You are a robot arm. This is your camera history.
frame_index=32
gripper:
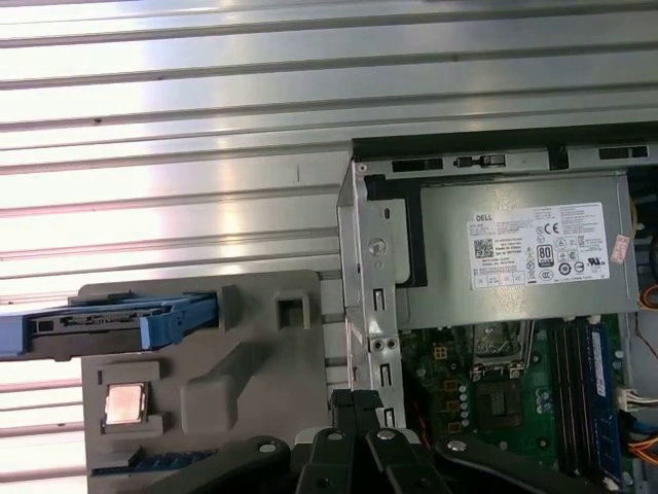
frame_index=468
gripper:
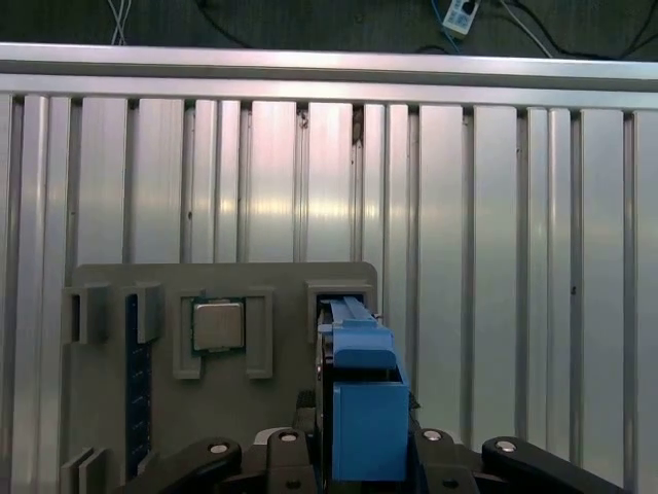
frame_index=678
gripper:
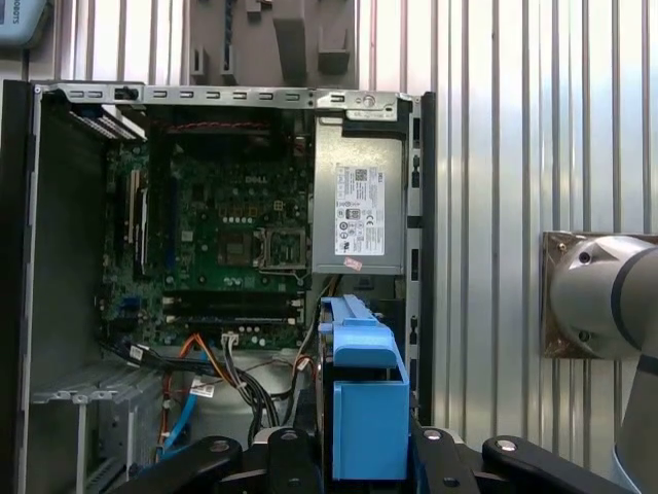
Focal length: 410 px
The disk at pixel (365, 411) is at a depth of 4 inches.
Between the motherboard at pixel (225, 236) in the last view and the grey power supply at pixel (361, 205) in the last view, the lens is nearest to the grey power supply.
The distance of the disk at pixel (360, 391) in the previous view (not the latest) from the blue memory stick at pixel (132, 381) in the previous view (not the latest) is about 8 inches.
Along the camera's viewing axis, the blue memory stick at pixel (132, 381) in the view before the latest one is 10 inches out.
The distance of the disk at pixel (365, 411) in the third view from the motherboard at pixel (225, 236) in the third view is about 16 inches.
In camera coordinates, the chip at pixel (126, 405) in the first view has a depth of 14 inches.
